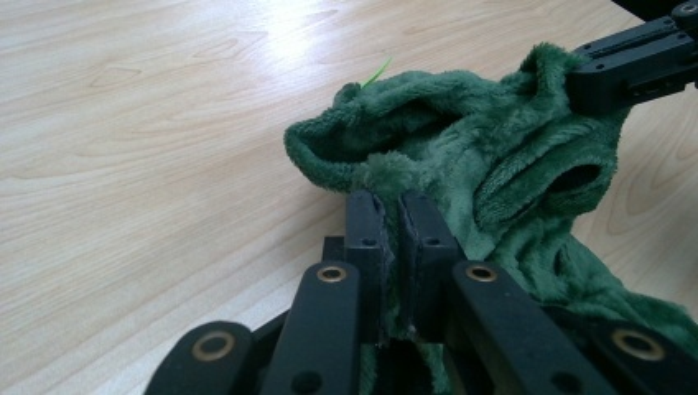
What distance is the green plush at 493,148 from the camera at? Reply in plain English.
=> Approximately 5.5 in.
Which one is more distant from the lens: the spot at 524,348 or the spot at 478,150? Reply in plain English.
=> The spot at 478,150 is deeper.
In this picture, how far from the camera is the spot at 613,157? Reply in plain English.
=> Somewhere near 6.0 in.
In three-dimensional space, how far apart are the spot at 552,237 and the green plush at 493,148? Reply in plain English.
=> I get 2.5 in.
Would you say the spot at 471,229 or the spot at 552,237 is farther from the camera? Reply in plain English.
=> My answer is the spot at 552,237.
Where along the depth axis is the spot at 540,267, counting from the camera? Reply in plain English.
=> I'd say 6.5 in.
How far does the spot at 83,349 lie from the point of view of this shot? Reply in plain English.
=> Maybe 6.1 in.
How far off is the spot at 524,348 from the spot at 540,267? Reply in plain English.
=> Around 5.1 in, point to point.
